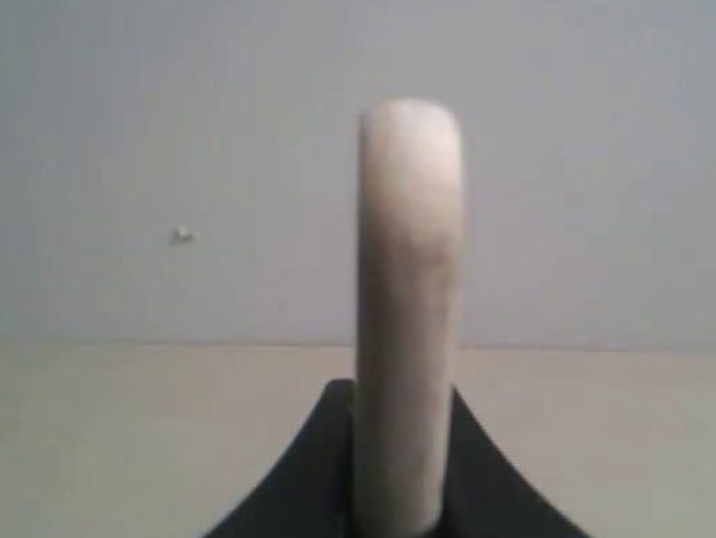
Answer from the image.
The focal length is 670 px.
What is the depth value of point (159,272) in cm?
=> 68.1 cm
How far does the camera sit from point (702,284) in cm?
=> 53.5 cm
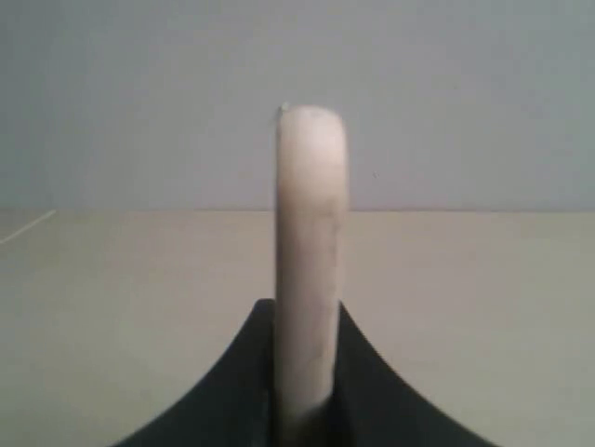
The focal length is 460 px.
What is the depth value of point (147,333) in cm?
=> 40.8 cm
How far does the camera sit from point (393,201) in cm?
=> 48.7 cm
